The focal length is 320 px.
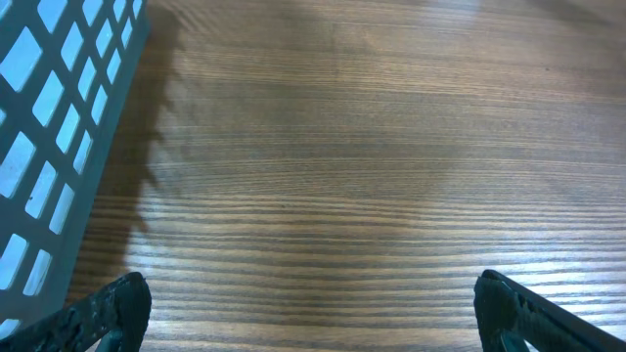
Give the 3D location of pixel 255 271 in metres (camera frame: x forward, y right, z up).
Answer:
(0.215, -0.040, -0.064)

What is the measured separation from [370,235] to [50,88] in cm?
20.9

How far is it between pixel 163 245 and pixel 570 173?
35.7cm

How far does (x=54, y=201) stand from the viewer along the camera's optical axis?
165 millimetres

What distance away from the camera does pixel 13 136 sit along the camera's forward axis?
130mm

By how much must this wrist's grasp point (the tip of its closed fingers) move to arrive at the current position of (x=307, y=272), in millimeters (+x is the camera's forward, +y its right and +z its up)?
(124, -4, -32)

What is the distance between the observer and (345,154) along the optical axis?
0.895 feet

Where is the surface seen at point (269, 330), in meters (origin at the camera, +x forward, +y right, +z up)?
(0.198, -0.028, -0.096)

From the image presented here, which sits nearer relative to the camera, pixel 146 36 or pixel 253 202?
pixel 253 202

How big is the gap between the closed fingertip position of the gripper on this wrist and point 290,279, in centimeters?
12.6

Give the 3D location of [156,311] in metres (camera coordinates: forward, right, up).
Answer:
(0.195, -0.097, -0.083)

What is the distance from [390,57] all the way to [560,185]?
0.677 feet

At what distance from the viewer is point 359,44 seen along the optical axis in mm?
349

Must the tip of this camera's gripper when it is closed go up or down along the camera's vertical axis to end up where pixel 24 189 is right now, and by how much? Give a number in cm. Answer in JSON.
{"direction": "up", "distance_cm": 2.8}

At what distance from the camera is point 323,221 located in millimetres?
239

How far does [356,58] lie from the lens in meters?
0.336

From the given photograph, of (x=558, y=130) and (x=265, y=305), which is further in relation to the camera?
(x=558, y=130)

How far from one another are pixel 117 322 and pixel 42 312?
0.131 metres

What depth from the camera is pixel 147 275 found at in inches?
8.03

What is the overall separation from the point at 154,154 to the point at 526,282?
0.301 m

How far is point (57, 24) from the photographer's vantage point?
0.498 ft

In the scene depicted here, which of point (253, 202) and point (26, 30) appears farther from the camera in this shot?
point (253, 202)

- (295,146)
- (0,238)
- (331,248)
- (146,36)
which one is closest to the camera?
(0,238)

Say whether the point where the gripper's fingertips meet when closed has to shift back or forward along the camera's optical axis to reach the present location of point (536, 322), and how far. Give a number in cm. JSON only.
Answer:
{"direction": "back", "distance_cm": 2.6}

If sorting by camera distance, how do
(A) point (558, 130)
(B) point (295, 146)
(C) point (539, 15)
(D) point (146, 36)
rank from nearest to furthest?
1. (B) point (295, 146)
2. (D) point (146, 36)
3. (A) point (558, 130)
4. (C) point (539, 15)

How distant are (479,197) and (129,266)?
27.2 centimetres

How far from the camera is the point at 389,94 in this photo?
1.035 feet
